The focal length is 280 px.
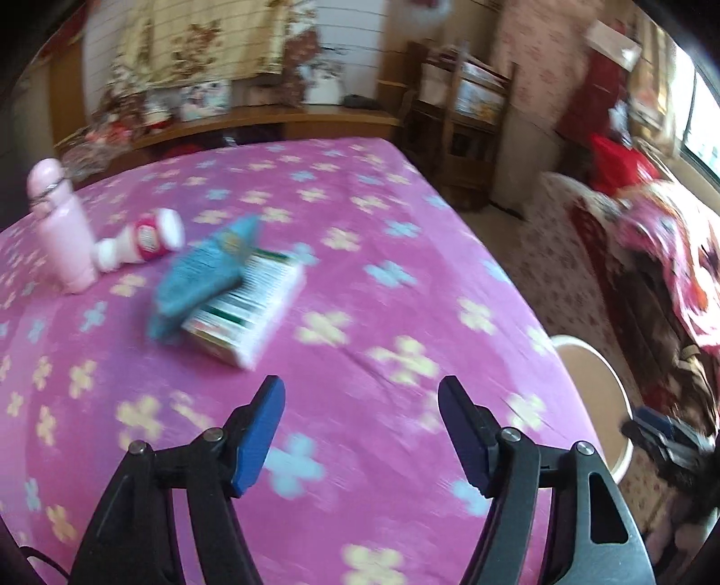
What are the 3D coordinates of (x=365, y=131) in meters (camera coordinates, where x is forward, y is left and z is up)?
(1.143, -0.028, 0.865)

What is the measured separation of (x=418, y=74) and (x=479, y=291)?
1.55m

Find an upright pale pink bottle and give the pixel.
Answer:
(61,225)

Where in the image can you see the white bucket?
(603, 396)

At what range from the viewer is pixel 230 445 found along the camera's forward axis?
0.07 metres

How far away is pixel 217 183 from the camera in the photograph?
1.244ft

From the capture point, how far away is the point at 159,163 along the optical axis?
0.46m

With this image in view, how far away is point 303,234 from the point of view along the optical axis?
11.92 inches

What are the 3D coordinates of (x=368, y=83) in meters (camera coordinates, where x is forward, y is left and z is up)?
(1.173, -0.053, 1.277)

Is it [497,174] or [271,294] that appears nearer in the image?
[271,294]

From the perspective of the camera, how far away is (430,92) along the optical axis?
1.07 metres

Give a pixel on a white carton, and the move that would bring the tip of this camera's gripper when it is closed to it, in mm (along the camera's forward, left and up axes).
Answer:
[252,311], offset (61, 78, 33)

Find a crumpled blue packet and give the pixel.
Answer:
(203, 275)

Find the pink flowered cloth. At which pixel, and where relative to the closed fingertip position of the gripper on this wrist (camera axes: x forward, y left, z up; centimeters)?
[383, 279], offset (14.0, -2.4, 6.4)

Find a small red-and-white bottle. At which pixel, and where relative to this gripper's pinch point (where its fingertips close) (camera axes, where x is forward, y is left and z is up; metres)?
(144, 241), offset (0.090, 0.227, 0.106)

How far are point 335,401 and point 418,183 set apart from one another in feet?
1.35

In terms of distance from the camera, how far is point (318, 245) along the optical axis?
293 millimetres

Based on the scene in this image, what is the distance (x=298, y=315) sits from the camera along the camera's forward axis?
22.9 centimetres

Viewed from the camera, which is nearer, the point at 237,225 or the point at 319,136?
the point at 237,225

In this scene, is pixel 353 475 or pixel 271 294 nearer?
pixel 353 475

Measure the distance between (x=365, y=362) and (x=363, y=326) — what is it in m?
0.03

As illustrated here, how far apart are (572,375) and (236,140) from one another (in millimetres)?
1553

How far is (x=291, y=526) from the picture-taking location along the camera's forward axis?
0.409 ft
